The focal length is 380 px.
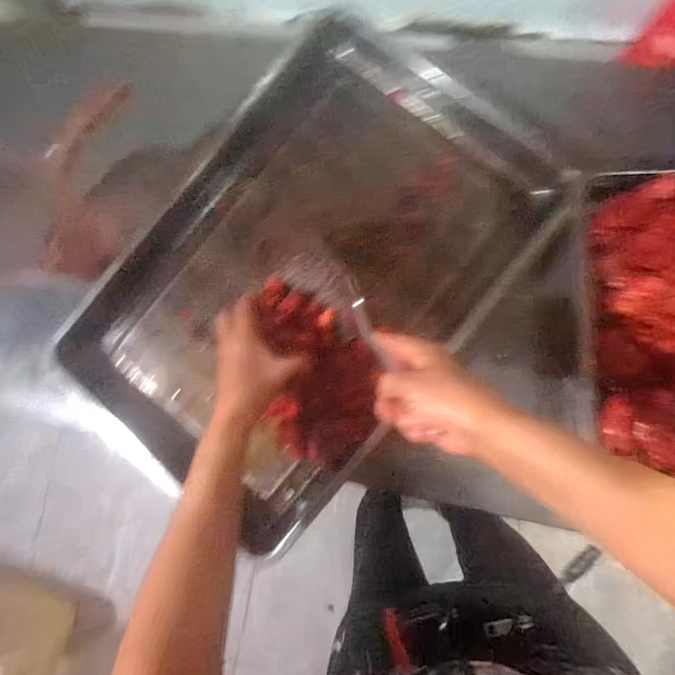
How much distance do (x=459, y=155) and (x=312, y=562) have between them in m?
1.32

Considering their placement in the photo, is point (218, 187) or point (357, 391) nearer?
point (357, 391)

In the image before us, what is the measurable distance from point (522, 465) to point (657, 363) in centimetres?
24.2

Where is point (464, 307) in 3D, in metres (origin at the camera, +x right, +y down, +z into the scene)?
(0.154, -0.038, 0.459)

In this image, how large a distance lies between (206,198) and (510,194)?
39.3 cm

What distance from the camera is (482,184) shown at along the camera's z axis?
46.9 centimetres

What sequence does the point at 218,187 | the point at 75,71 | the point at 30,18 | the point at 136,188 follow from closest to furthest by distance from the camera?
the point at 218,187, the point at 136,188, the point at 30,18, the point at 75,71

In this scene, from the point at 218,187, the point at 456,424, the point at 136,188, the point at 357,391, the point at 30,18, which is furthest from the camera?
the point at 30,18

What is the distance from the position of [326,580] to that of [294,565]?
12.0 cm

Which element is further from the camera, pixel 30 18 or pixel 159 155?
pixel 30 18

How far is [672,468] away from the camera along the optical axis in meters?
0.41

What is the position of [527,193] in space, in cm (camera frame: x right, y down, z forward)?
(22.5, -17.1, 44.7)

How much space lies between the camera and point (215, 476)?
0.33 metres

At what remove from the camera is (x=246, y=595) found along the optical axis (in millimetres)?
1282

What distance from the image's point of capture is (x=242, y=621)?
1275 mm

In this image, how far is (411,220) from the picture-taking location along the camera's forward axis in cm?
49.3

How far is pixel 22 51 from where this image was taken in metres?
0.82

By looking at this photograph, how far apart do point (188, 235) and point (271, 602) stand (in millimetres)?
1295

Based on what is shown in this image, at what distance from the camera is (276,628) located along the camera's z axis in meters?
1.28

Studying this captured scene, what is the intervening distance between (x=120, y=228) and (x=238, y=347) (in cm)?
32.2

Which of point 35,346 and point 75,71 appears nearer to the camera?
point 35,346

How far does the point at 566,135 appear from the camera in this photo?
1.588 ft

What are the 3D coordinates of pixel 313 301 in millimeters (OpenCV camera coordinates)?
(-29, -45, 462)
